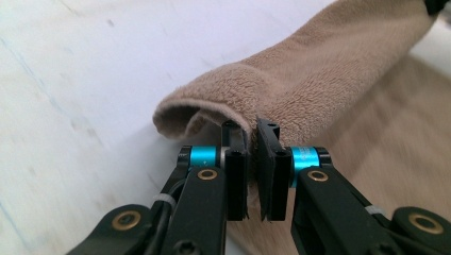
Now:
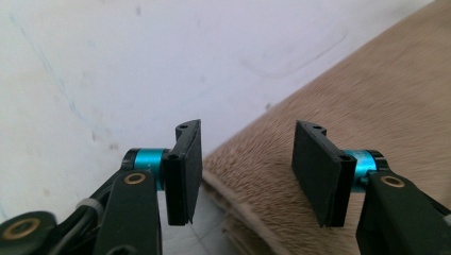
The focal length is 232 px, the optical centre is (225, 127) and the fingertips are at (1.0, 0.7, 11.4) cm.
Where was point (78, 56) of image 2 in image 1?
[56, 61]
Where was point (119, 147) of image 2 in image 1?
[96, 131]
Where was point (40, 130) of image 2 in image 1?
[23, 121]
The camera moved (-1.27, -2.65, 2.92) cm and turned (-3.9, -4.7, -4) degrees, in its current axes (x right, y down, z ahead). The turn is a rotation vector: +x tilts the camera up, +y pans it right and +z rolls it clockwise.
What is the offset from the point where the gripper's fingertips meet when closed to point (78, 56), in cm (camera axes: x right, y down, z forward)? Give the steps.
Match in image 1: (56, 61)
Lens distortion: small
With the camera's turn undone = (56, 61) rotated by (3.9, 4.7, 4) degrees = (85, 37)
Disparity in y = 37 - 56 = -19 px
Pixels from centre = 37 - 127 = -90 px
Depth = (focal length * move down - pixels from centre * move ahead) / disparity = (232 * (-2.65) - (-90) * 2.92) / (-19) = (-614.8 - (-262.8)) / (-19) = -352 / (-19) = 18.5 cm
Right of the camera ≈ -11.9 cm
Down from the camera ≈ -5.7 cm
Offset = (right, down, depth) - fingertips = (-11.9, -5.7, 18.5) - (1.0, 0.7, 11.4) = (-12.9, -6.4, 7.1) cm
If I closed now, would that point be between the fingertips? no
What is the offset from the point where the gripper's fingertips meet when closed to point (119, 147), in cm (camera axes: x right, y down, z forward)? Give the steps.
Match in image 1: (96, 131)
Lens distortion: small
With the camera's turn undone = (96, 131) rotated by (3.9, 4.7, 4) degrees = (120, 107)
Disparity in y = 107 - 147 = -40 px
Pixels from centre = 107 - 127 = -20 px
Depth = (focal length * move down - pixels from centre * move ahead) / disparity = (232 * (-2.65) - (-20) * 2.92) / (-40) = (-614.8 - (-58.4)) / (-40) = -556.4 / (-40) = 13.9 cm
Right of the camera = (x - centre x) * depth / focal length = (119 - 225) * 13.9 / 232 = -6.4 cm
Down from the camera = (y - centre y) * depth / focal length = (147 - 127) * 13.9 / 232 = 1.2 cm
Offset = (right, down, depth) - fingertips = (-6.4, 1.2, 13.9) - (1.0, 0.7, 11.4) = (-7.4, 0.5, 2.5) cm
If I closed now, would that point be between the fingertips? no
